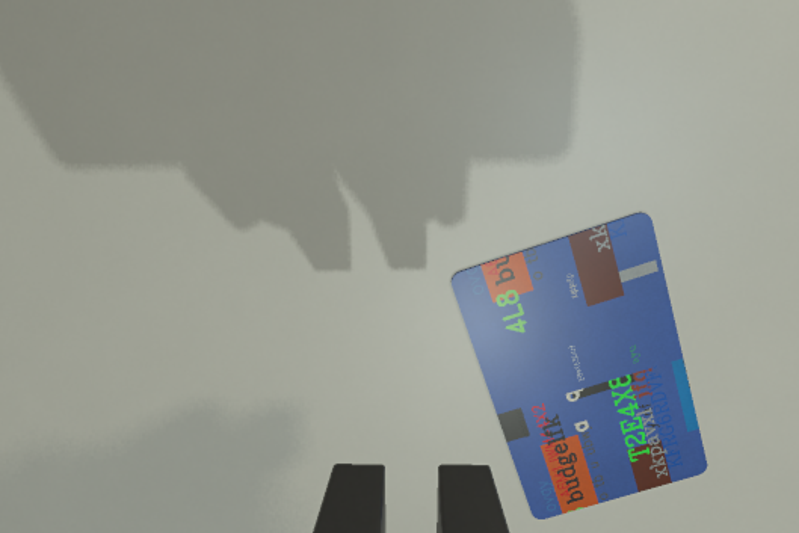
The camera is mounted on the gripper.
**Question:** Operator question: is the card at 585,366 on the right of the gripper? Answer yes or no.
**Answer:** Yes.

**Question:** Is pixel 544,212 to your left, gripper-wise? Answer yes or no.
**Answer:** No.

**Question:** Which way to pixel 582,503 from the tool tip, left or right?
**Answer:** Right.

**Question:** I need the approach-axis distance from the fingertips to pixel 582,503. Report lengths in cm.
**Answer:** 6.2 centimeters.

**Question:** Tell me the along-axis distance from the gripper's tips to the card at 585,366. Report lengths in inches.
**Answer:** 2.5 inches.

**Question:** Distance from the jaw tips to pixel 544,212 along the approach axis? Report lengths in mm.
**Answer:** 64 millimeters.

